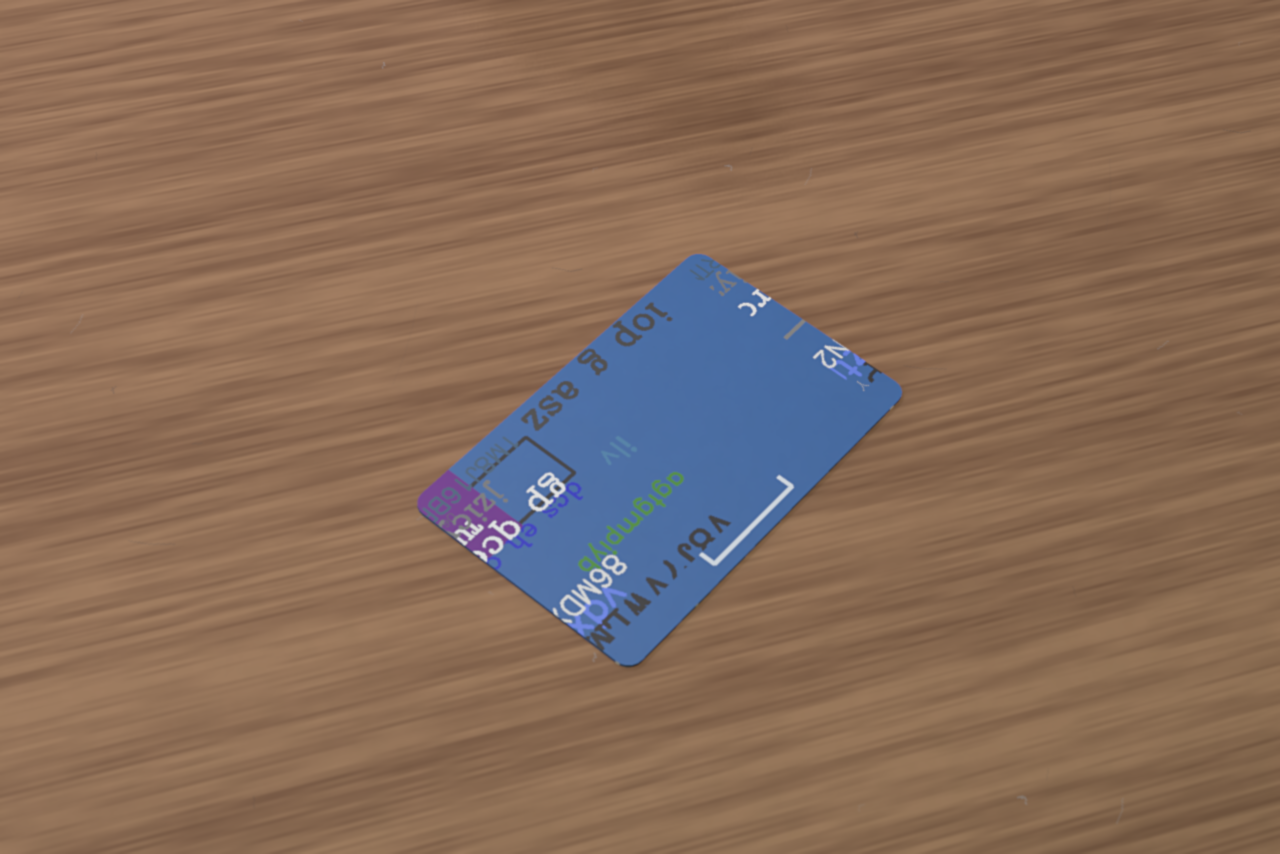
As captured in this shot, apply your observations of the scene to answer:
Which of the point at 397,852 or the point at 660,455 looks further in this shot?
the point at 660,455

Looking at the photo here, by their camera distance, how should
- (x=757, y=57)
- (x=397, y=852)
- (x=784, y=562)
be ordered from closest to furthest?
(x=397, y=852) → (x=784, y=562) → (x=757, y=57)

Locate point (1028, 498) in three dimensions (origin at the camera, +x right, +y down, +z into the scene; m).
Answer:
(0.075, 0.014, 0.419)

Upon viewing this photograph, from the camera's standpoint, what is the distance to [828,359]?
0.43m

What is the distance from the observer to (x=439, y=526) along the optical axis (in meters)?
0.41

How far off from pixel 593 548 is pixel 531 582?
0.045 feet

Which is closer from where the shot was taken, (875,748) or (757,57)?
(875,748)

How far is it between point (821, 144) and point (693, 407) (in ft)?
0.26

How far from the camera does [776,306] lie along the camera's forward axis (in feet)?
1.45

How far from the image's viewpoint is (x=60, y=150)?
1.497 ft

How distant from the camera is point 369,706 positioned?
1.259ft

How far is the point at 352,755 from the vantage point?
378 millimetres

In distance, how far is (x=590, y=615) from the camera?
39.7 cm

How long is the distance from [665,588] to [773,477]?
1.31 inches

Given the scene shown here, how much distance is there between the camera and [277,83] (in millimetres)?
472

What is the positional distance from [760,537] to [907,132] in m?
0.11

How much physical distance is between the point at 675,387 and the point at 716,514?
0.03m

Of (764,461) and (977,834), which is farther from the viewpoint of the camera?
(764,461)

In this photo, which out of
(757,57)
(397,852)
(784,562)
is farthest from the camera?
(757,57)

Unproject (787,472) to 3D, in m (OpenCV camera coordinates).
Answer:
(0.028, 0.009, 0.418)

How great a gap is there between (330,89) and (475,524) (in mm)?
118

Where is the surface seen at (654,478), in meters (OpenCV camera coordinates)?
(0.003, 0.010, 0.416)

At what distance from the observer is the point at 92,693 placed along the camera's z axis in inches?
15.03
